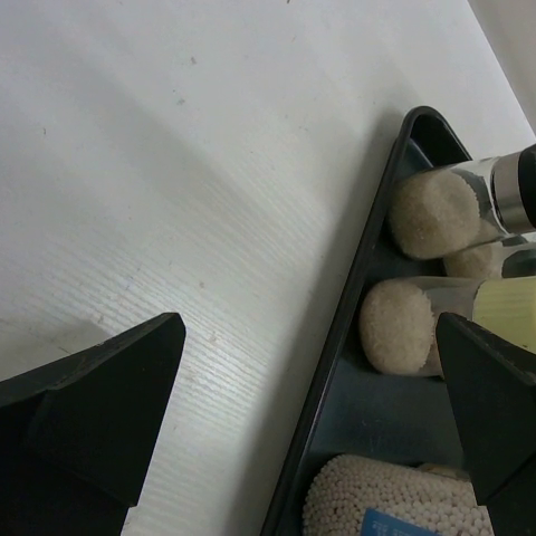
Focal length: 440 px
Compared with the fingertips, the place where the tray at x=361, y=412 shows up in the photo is lower.
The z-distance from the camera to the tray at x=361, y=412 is 266 mm.
